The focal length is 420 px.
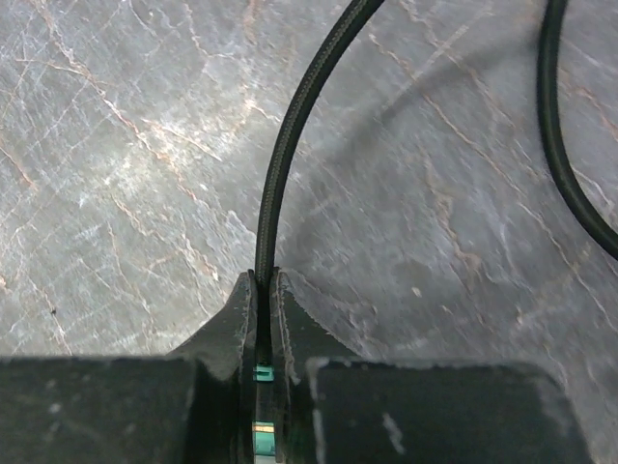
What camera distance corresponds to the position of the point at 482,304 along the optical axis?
160 mm

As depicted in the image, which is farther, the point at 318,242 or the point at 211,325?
the point at 318,242

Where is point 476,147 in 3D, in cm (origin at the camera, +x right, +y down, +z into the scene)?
(6.0, -3.1, 15.8)

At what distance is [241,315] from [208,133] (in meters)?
0.088

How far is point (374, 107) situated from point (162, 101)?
0.270 ft

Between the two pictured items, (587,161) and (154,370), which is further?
(587,161)

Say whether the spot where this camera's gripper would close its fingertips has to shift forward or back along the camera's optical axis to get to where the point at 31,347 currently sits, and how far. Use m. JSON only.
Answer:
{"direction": "forward", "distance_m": 0.020}

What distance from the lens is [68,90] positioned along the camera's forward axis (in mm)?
162

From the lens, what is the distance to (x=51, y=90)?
0.162m

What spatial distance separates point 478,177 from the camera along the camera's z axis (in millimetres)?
158

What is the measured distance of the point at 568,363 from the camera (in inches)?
6.32

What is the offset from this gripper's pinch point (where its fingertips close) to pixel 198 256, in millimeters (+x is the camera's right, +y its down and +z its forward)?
(-29, -7, 15)

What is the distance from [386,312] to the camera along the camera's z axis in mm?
162

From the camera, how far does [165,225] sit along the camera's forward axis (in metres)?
0.163

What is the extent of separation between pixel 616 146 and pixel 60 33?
8.47 inches

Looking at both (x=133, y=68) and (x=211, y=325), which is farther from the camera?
(x=133, y=68)

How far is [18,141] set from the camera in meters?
0.164

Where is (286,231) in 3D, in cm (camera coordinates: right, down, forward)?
(-0.9, 0.0, 16.2)

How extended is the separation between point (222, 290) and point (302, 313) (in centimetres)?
7.0

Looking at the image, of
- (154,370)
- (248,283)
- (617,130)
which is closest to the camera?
(154,370)

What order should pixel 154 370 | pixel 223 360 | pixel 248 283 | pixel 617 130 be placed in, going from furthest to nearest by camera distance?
pixel 617 130 > pixel 248 283 > pixel 223 360 > pixel 154 370

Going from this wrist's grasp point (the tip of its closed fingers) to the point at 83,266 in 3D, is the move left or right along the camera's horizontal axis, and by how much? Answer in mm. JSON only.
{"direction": "left", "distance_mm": 78}

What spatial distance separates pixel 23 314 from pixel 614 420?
0.771ft

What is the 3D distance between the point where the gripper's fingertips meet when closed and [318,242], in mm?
26

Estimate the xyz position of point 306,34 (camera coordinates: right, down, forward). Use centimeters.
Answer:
(-0.1, -7.4, 15.8)

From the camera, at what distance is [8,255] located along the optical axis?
16.7 centimetres

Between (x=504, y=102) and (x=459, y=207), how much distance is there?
40mm
